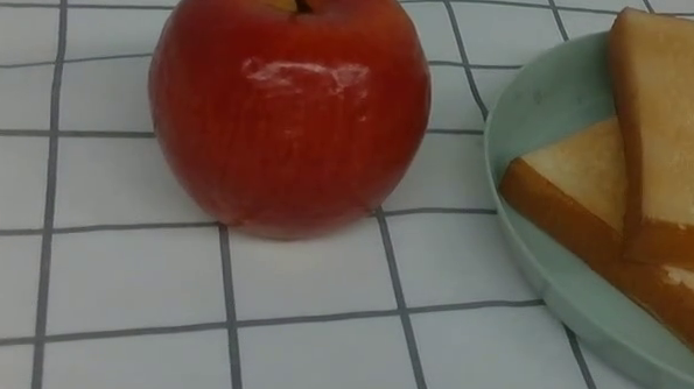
Query: Can you tell how far pixel (587, 58) is from the camera? A rough figure will do. Use a full sentence.
Result: Relative to the camera, pixel (587, 58) sits at a depth of 379 millimeters.
Query: Can you tell how far pixel (296, 329) is from the camera? A rough figure will do. Use a full sentence.
Result: Relative to the camera, pixel (296, 329) sits at a depth of 293 millimeters.
Query: Can you tell how far pixel (394, 290) is from the camera? A rough figure will do. Use a full sentence.
Result: Relative to the camera, pixel (394, 290) sits at a depth of 306 millimeters.
Query: Can you tell how far pixel (547, 206) is from the camera? A rough figure will do. Use a full sentence.
Result: Relative to the camera, pixel (547, 206) sits at a depth of 317 millimeters.
